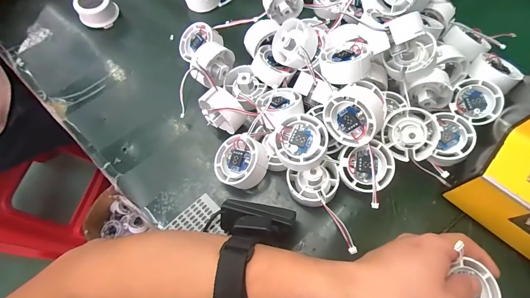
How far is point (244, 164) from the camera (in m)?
0.293
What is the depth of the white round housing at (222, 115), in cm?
31.5
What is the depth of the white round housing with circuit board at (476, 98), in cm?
32.8
